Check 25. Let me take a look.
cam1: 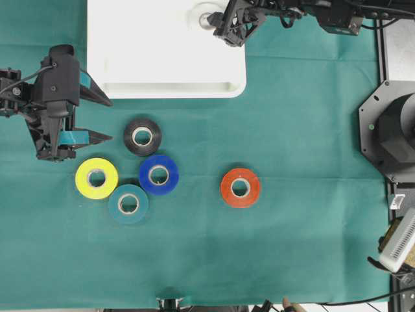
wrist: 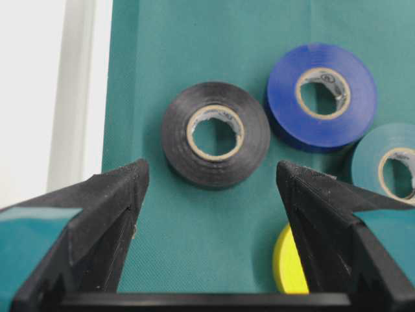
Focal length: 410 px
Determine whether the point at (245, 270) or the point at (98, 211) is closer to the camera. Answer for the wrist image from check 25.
point at (98, 211)

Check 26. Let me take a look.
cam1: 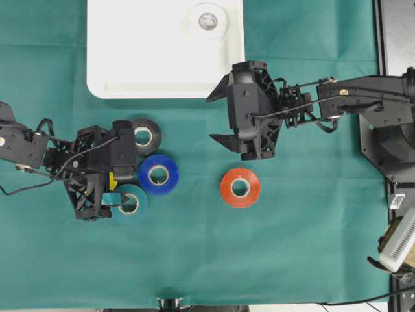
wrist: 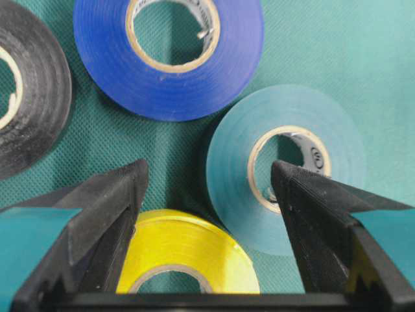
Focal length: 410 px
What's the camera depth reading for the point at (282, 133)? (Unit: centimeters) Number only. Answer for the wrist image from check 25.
27.6

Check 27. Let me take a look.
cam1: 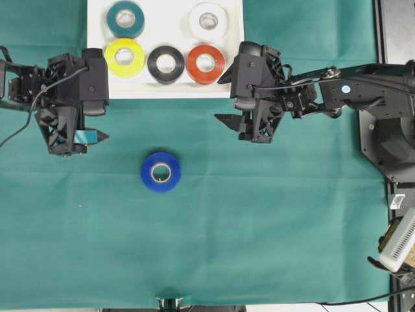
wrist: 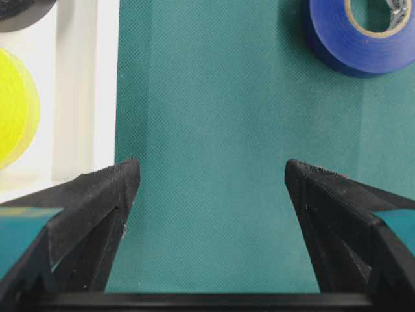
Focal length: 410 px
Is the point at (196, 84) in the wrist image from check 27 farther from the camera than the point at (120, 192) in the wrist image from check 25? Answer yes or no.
yes

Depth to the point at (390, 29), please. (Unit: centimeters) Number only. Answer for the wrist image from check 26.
20.2

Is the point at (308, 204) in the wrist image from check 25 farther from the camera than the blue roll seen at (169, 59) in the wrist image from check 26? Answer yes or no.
no

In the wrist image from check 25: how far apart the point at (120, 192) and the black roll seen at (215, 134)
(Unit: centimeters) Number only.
15.7

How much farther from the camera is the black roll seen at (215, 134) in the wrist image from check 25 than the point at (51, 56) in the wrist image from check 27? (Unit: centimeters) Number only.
5.3

